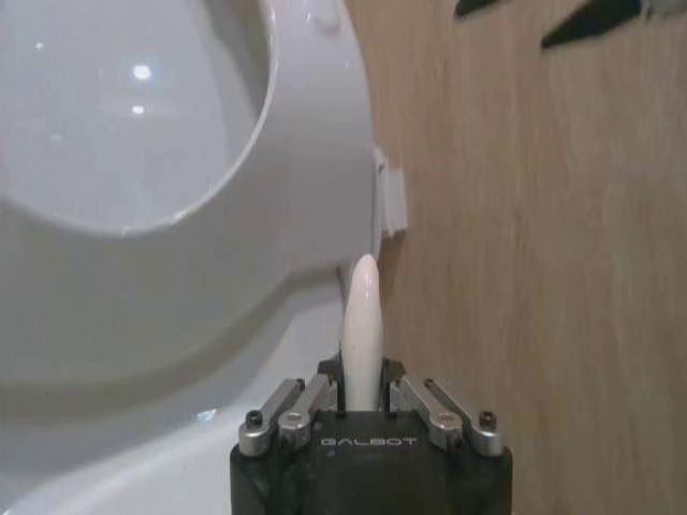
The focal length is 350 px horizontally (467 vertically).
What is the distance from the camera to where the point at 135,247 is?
196 mm

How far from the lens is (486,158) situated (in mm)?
527

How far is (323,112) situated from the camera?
0.267 m

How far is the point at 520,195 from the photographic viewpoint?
0.492m

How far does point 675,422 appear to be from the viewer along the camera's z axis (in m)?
0.382

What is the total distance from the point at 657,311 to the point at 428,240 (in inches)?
12.74

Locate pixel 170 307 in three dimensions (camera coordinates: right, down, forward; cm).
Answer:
(-10.6, 2.1, 21.3)

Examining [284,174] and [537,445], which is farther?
[537,445]

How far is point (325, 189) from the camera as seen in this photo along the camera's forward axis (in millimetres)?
269

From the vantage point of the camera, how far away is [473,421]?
0.397 ft

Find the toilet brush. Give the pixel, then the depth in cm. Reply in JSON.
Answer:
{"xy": [362, 328], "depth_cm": 17.5}

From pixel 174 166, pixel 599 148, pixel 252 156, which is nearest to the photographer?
pixel 252 156

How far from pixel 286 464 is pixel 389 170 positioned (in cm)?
61.1

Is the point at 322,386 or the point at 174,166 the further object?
the point at 174,166

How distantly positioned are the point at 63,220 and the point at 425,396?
0.189m

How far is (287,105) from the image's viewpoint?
0.248 m

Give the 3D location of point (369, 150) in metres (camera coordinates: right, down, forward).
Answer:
(0.023, -0.071, 0.293)

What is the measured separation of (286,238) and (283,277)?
0.075 ft
